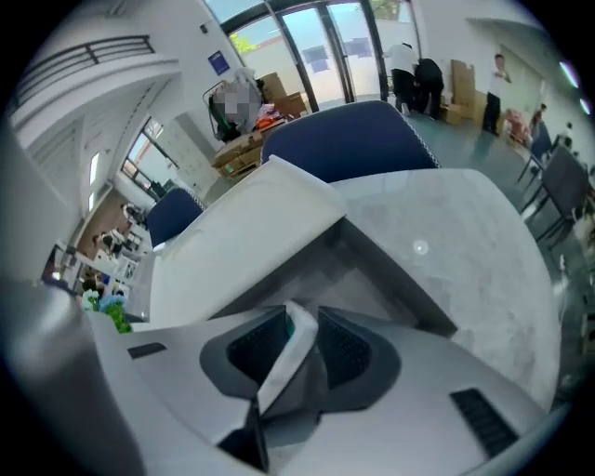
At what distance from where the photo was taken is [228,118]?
1.828m

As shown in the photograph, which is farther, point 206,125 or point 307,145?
point 206,125

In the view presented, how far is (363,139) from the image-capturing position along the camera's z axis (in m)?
0.219

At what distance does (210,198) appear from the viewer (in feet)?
8.532

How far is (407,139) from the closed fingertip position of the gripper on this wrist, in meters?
0.339

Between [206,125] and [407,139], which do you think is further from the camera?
[206,125]

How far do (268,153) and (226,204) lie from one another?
0.144m

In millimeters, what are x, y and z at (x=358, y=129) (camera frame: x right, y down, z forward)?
(105, -202, 213)

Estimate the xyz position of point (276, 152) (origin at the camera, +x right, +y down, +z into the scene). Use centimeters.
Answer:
(-4.9, -16.6, 24.3)

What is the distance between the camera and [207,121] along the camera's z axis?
2110mm

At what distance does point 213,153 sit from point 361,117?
368.3cm

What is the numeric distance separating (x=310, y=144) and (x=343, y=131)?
0.222 feet

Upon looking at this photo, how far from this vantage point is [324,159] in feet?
0.787

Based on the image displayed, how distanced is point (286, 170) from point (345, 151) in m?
0.143

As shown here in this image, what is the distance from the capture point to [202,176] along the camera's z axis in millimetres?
2828

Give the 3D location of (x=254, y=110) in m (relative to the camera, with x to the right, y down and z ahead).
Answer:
(-0.874, -2.344, 1.968)

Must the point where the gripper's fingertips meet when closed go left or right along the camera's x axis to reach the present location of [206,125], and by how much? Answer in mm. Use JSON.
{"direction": "left", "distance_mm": 2042}

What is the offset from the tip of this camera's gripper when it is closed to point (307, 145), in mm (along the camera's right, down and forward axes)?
(17, -224, 125)

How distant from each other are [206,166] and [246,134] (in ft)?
5.098

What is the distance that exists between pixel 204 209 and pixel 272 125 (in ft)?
6.022

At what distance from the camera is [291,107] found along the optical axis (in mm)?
1902

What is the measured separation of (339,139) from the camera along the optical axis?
0.223m

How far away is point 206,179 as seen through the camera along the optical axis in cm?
291.6
